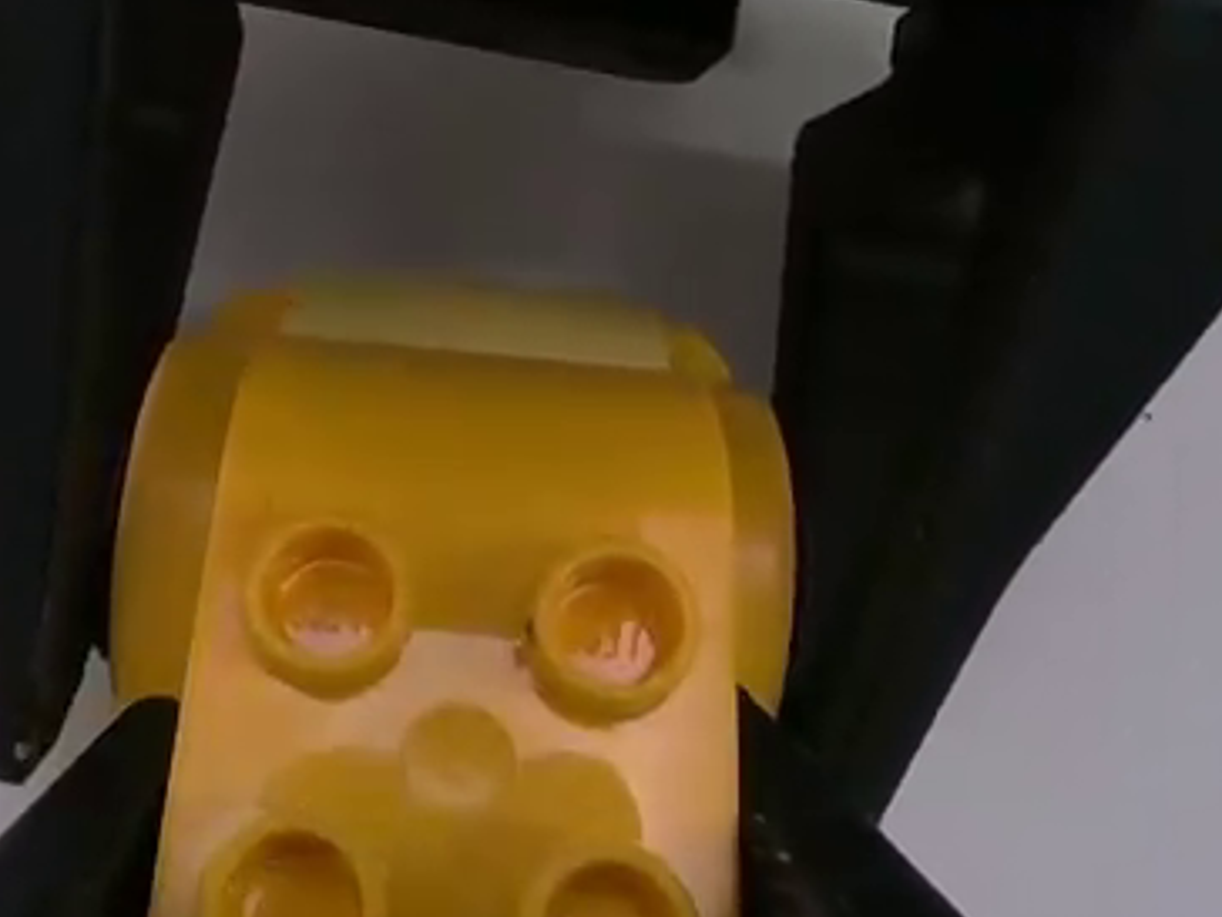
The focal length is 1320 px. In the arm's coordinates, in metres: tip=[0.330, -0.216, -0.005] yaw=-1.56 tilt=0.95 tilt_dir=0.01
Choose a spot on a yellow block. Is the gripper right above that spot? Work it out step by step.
Yellow block: at (458, 579)
Where the gripper would land: (435, 763)
Offset right in the picture ~ 0.001 m
Offset up in the picture ~ 0.008 m
Picture right, in the arm's axes = (cos(yaw), sin(yaw)) = (cos(-1.56), sin(-1.56)) = (0.011, -1.000)
Picture up, in the arm's axes = (-sin(yaw), cos(yaw)) = (1.000, 0.011)
Move = offset right * picture right + offset up * picture up = 0.001 * (0.011, -1.000) + 0.008 * (1.000, 0.011) = (0.008, -0.001) m
Target = tip + move = (0.330, -0.216) + (0.008, -0.001) = (0.338, -0.217) m
Length of the move = sqrt(0.008**2 + (-0.001)**2) = 0.008 m
Lined up (within 0.02 m)? 0.008 < 0.02, so yes
